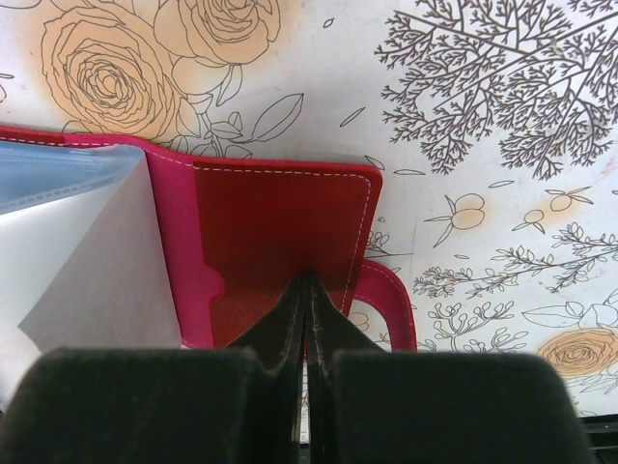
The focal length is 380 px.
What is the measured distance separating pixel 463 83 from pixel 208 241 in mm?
98

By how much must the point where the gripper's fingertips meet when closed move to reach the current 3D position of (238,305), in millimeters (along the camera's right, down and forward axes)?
(-28, 9, 9)

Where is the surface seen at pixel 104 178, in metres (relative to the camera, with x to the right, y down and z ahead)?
(-0.061, -0.017, 0.112)

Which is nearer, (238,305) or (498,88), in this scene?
(498,88)

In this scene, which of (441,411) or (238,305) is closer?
(441,411)

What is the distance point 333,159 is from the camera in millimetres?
121

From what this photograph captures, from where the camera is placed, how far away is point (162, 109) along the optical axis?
114mm

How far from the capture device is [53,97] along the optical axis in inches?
4.43

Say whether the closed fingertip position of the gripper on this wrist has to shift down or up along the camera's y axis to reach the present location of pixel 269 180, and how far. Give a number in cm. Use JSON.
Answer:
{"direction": "up", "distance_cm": 3.8}

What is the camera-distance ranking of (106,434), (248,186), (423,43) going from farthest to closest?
1. (248,186)
2. (423,43)
3. (106,434)

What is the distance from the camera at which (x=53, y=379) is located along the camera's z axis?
32 mm

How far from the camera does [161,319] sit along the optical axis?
0.490 ft

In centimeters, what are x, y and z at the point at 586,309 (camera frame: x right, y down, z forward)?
(11.7, 3.1, 15.8)

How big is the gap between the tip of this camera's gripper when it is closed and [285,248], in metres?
0.019

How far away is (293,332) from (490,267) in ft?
0.307

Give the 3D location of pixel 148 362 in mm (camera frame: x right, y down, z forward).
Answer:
(-14, 11, 33)

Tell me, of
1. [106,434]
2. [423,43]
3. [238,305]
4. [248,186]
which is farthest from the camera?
[238,305]

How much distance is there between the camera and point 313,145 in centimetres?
11.9

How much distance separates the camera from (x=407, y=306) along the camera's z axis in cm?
15.5

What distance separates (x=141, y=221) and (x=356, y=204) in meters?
0.072

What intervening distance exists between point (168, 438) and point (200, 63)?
10.1cm

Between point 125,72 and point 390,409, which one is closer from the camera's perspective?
point 390,409

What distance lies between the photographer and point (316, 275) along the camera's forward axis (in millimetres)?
145

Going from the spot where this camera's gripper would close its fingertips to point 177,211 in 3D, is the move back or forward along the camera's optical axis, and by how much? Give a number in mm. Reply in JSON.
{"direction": "back", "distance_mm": 18}

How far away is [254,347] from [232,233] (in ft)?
0.207

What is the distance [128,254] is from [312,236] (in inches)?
2.43

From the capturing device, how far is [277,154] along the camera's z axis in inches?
4.77
